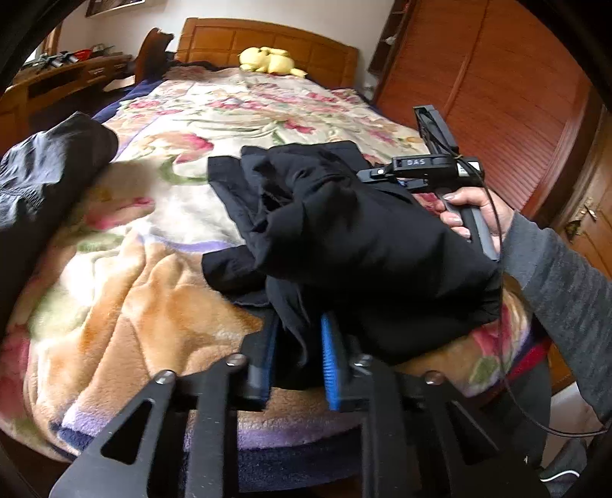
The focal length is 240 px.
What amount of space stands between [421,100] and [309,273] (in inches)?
59.02

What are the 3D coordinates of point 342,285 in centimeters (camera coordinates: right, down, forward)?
(2.1, 1.4, 11.2)

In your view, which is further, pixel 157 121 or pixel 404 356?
pixel 157 121

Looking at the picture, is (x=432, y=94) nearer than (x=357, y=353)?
No

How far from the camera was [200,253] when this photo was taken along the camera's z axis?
0.176m

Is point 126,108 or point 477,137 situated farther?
point 477,137

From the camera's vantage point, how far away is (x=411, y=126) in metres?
1.156

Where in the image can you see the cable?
(501, 326)

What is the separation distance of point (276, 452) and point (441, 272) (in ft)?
0.458

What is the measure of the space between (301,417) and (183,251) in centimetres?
14.5

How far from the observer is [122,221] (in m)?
0.173

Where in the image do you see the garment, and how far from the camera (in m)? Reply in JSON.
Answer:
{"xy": [344, 238], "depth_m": 0.111}

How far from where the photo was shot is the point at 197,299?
12.9cm

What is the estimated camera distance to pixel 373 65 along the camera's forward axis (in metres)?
1.428

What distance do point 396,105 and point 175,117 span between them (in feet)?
4.627

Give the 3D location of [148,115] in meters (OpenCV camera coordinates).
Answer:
(-0.382, -0.354, 0.422)

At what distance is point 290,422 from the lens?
0.097 metres

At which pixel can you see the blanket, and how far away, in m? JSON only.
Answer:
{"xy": [126, 291], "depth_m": 0.114}

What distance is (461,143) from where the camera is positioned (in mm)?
849

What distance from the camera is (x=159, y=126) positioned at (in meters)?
0.368
